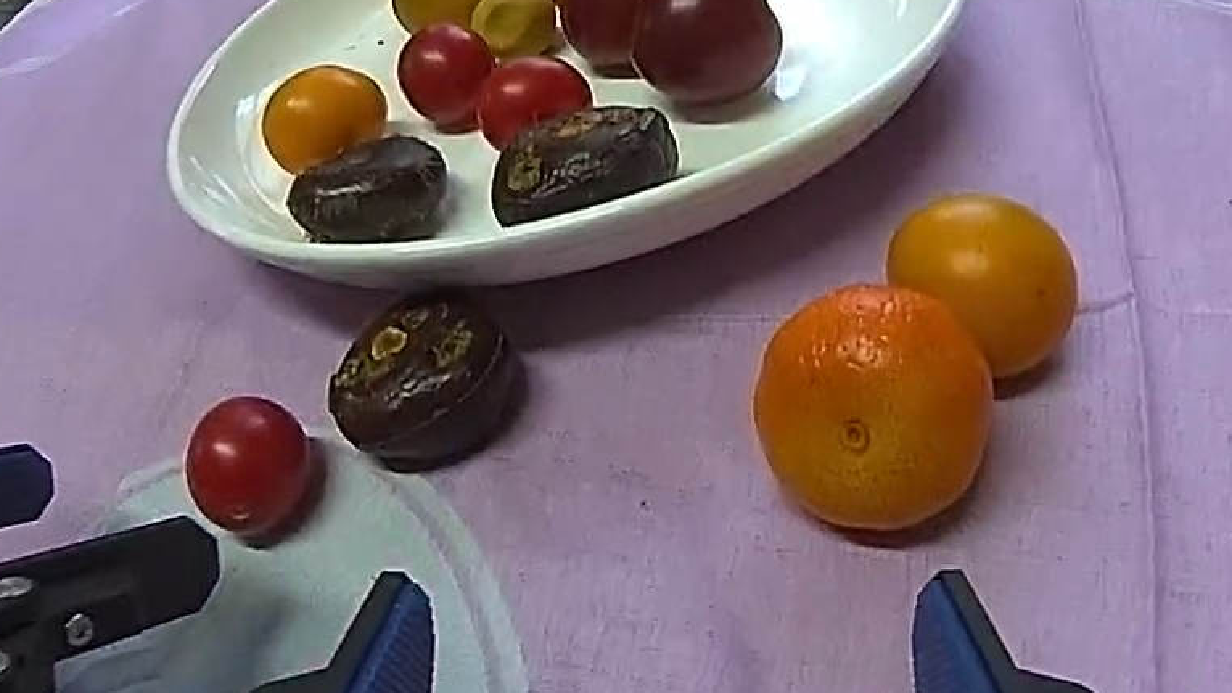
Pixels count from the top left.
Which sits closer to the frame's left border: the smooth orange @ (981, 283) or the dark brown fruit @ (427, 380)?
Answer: the dark brown fruit
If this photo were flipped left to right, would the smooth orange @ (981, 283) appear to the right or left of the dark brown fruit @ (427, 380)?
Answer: left
